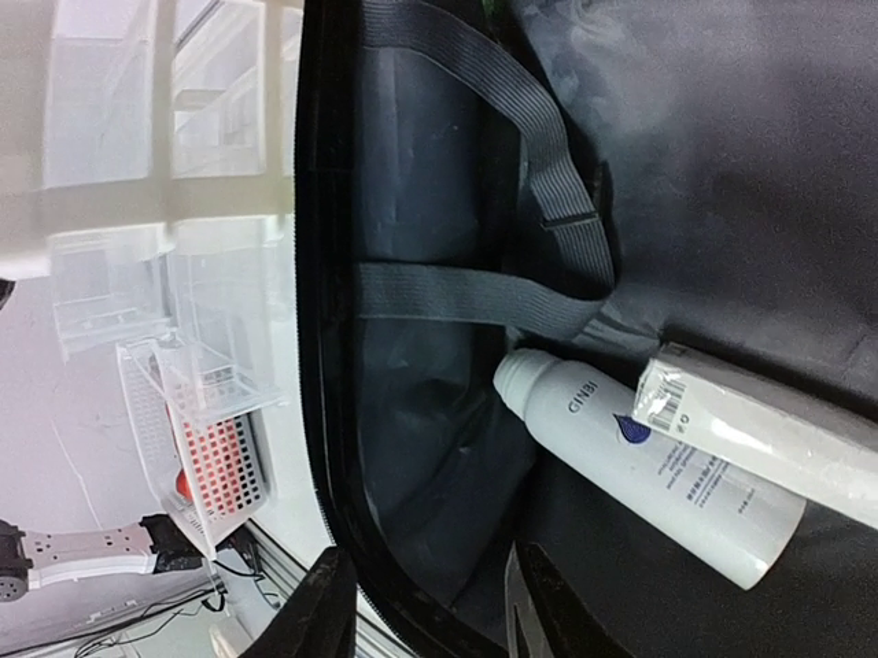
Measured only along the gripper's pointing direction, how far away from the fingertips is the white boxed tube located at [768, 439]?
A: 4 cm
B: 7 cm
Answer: A
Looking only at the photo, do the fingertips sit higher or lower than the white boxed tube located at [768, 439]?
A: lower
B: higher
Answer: A
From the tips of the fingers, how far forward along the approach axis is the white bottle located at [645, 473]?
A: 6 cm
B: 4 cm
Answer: A
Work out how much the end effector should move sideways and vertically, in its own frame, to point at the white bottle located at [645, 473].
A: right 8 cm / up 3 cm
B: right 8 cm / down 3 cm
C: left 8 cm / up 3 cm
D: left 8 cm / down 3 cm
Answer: B
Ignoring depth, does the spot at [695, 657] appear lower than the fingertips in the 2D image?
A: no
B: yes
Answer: B
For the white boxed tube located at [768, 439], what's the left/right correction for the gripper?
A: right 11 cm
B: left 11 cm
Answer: A
